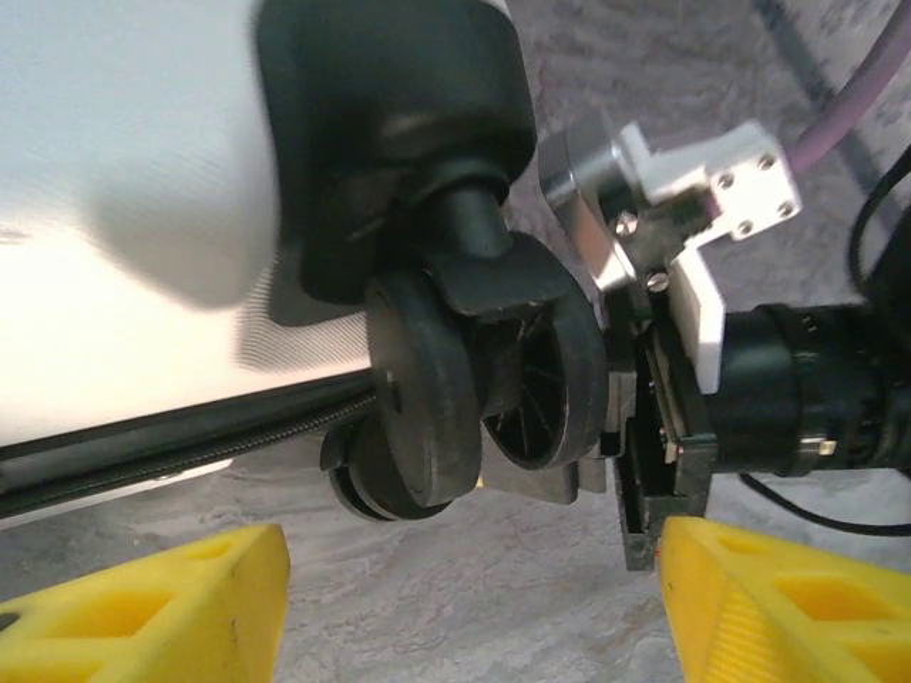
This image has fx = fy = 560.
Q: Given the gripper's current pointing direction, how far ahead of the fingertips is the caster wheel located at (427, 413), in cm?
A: The caster wheel located at (427, 413): 2.9 cm.
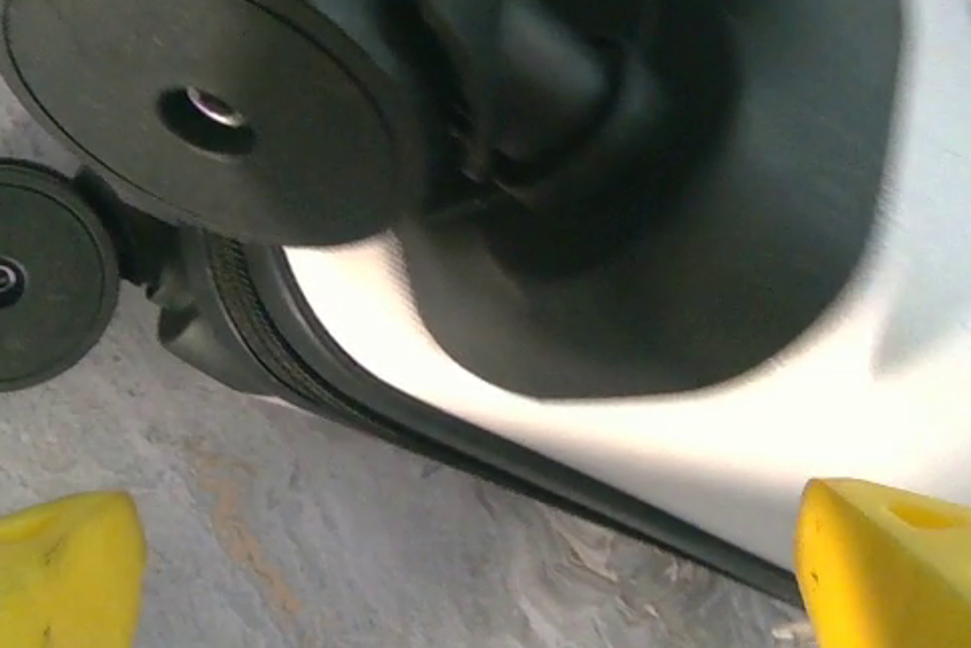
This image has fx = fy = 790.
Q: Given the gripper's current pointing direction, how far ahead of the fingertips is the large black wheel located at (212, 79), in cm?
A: The large black wheel located at (212, 79): 2.1 cm.
